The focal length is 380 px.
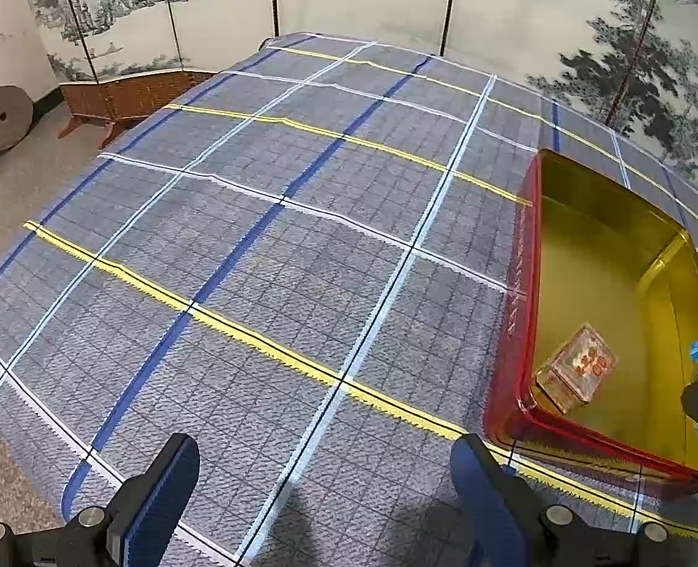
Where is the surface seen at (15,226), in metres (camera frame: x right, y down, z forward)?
(-1.451, -0.322, 1.175)

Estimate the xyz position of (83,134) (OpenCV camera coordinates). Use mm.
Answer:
(-1417, -889, 1592)

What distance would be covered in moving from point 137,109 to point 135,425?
69.41 inches

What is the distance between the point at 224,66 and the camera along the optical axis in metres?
1.175

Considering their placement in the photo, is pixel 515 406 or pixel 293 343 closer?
pixel 515 406

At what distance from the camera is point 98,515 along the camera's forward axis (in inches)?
2.33

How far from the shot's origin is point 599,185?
0.891ft

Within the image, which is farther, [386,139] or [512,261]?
[386,139]

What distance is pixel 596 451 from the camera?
140 millimetres

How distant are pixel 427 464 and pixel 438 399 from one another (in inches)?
1.44

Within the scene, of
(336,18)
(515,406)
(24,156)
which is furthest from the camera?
(24,156)

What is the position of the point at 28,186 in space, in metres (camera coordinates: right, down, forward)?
(-1.570, -0.566, 1.346)

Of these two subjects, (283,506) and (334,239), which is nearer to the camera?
(283,506)

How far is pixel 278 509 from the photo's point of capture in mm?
152

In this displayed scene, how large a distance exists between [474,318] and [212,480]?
0.176m

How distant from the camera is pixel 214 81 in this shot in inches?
16.93

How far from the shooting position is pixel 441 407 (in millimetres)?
189

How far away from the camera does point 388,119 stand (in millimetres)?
370

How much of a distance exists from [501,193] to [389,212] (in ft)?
0.362

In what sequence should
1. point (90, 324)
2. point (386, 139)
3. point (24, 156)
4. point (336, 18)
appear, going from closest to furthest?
point (90, 324) → point (386, 139) → point (336, 18) → point (24, 156)

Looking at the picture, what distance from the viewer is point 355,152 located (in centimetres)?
32.4

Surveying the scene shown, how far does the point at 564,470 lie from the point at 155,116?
502 millimetres

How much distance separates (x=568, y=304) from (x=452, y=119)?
0.803ft
